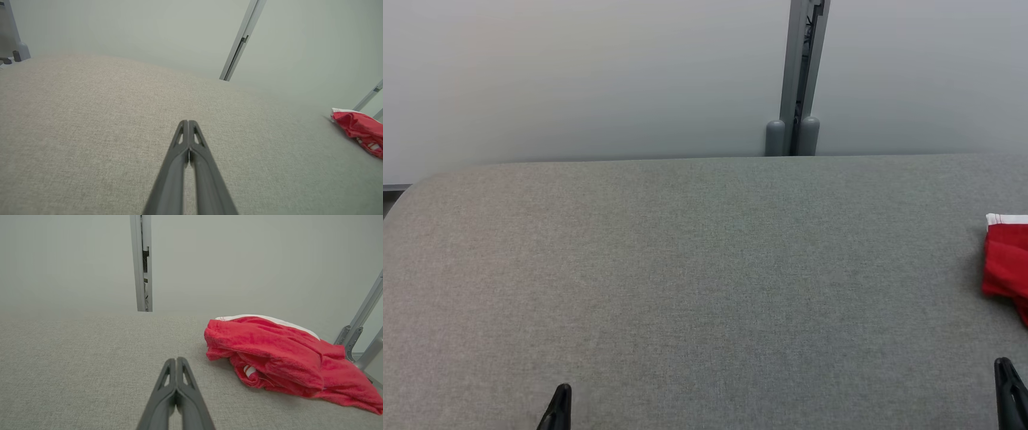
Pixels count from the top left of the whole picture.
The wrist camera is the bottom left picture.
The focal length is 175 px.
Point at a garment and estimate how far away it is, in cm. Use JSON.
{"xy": [287, 358], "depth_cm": 20.0}
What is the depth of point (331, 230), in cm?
62.5
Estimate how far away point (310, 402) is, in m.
0.236
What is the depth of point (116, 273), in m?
0.697
